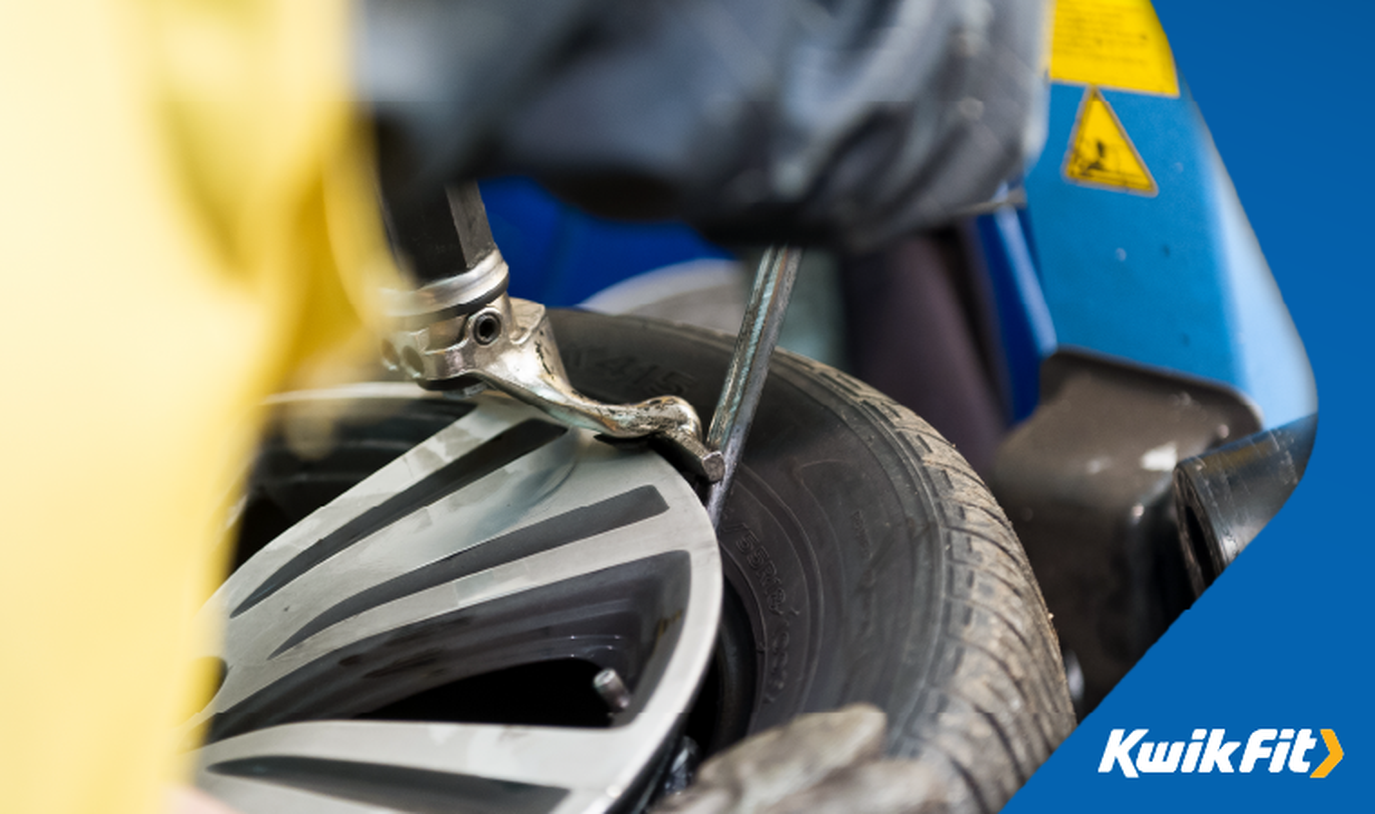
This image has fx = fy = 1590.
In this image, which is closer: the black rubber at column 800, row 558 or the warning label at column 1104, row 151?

black rubber

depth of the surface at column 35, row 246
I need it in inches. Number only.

14.9

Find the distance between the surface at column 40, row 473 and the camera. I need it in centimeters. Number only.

38.3

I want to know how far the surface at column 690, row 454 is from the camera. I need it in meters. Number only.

0.715

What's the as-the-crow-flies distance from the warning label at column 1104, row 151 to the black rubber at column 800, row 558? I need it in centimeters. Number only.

28.1

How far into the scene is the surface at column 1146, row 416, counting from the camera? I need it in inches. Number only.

33.3

